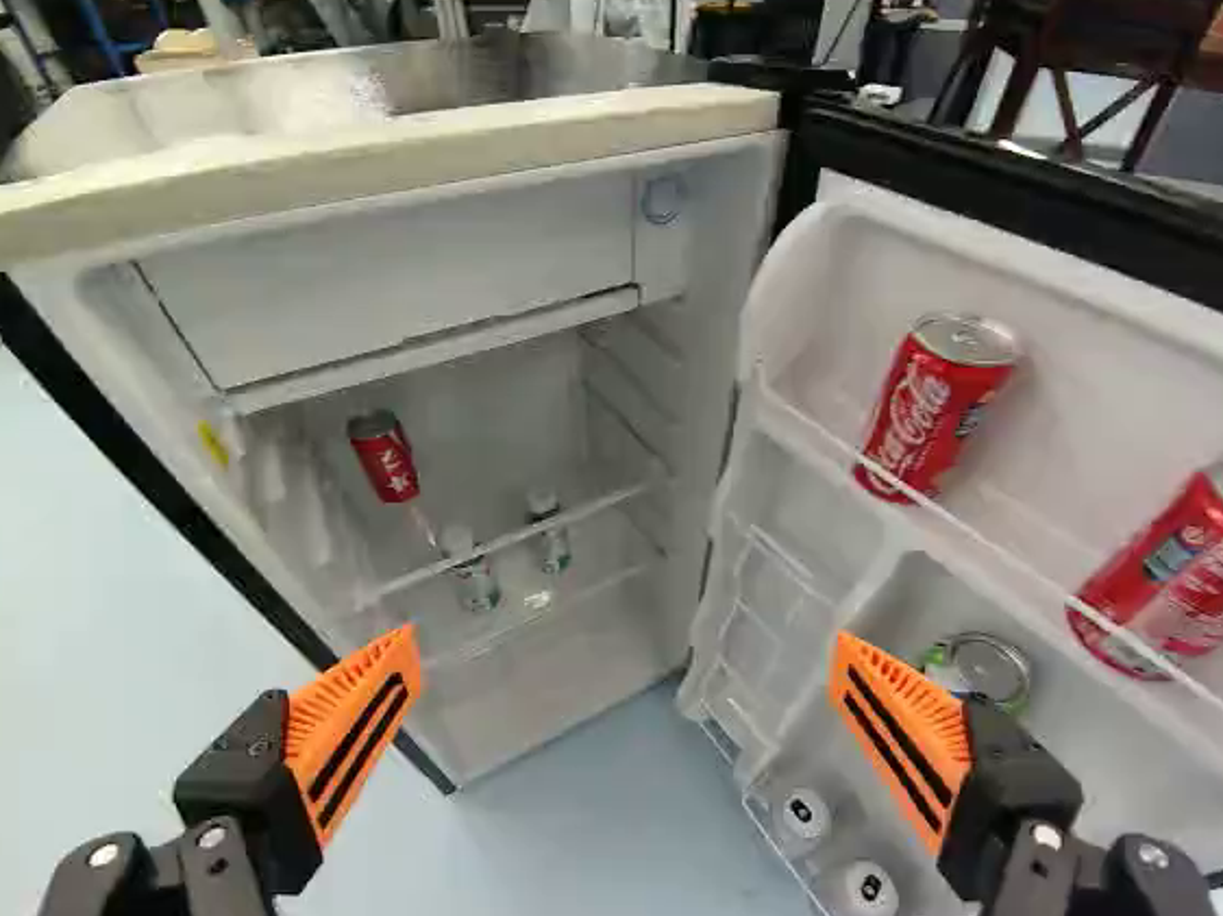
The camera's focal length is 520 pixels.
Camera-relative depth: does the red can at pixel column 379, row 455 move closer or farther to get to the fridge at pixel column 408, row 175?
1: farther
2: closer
2: closer
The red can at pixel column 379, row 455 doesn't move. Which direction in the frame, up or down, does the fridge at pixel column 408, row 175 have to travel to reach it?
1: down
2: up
1: down
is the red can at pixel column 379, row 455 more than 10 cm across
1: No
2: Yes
1: No
